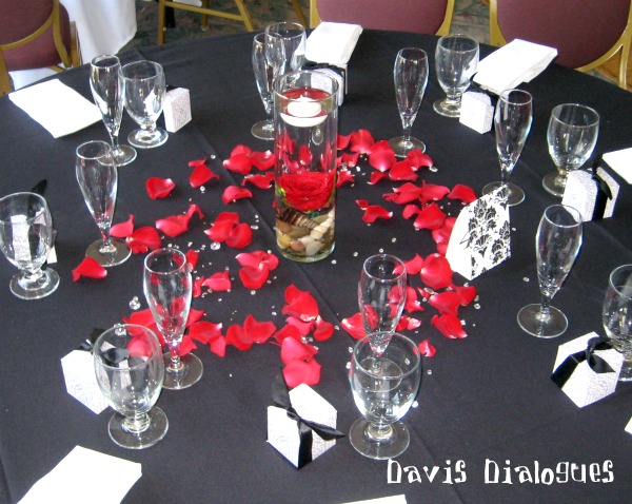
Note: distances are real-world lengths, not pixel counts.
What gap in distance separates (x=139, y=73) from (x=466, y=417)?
3.70ft

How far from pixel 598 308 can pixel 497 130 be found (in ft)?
1.40

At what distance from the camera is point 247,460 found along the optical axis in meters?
1.13

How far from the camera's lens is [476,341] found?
4.37ft

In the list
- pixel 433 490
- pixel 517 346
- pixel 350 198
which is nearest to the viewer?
pixel 433 490

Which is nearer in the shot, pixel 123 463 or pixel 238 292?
pixel 123 463

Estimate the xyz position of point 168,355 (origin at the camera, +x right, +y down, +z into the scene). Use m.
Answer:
(-0.24, 0.17, 1.30)

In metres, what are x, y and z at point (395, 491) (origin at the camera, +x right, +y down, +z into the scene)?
(0.11, 0.33, 1.10)

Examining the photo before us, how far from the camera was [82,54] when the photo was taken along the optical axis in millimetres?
3203

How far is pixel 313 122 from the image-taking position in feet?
4.54

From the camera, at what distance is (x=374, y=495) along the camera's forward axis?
109 cm

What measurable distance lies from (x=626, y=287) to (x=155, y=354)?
2.50 feet

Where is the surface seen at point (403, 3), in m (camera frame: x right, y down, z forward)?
(0.29, -0.83, 2.64)

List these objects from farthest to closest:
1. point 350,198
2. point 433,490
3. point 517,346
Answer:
point 350,198 → point 517,346 → point 433,490

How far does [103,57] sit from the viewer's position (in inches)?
70.0

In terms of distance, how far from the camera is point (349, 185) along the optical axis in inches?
67.1

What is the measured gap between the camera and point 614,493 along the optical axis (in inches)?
43.1

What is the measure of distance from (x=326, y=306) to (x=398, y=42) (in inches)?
42.1

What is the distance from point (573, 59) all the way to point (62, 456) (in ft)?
6.80

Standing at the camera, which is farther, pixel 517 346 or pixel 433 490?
pixel 517 346

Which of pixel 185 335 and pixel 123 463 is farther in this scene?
pixel 185 335

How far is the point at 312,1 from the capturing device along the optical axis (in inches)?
104

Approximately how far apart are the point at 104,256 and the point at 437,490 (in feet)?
2.52
